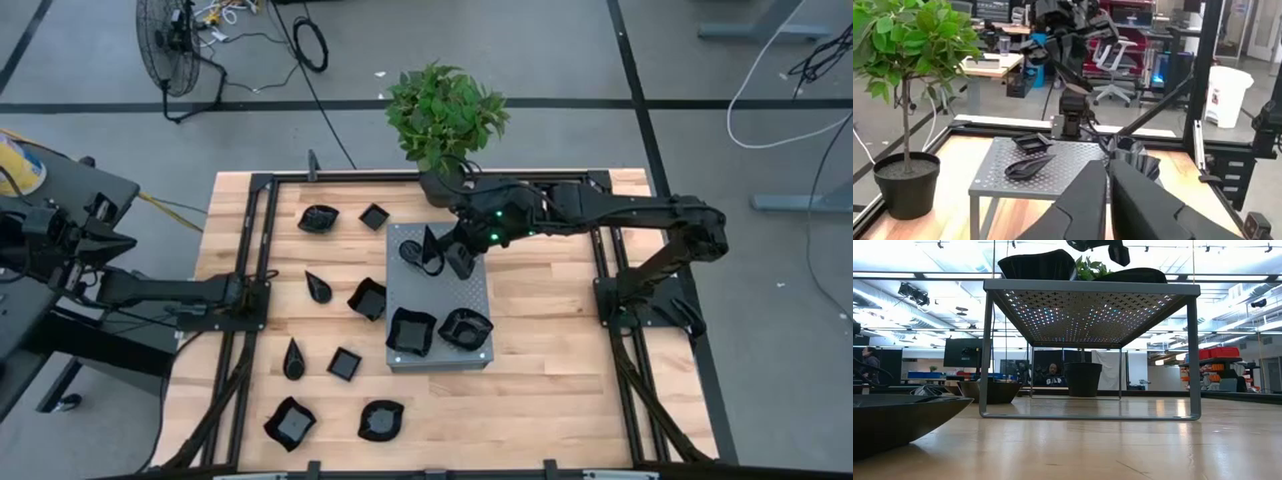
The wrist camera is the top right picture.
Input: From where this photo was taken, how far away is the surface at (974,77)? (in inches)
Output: 85.8
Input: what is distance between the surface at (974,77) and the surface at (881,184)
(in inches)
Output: 62.0
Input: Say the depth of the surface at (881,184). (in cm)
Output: 66.7
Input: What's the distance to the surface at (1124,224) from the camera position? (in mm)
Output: 89
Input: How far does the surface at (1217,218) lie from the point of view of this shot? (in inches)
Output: 31.1
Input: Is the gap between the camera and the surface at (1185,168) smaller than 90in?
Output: Yes
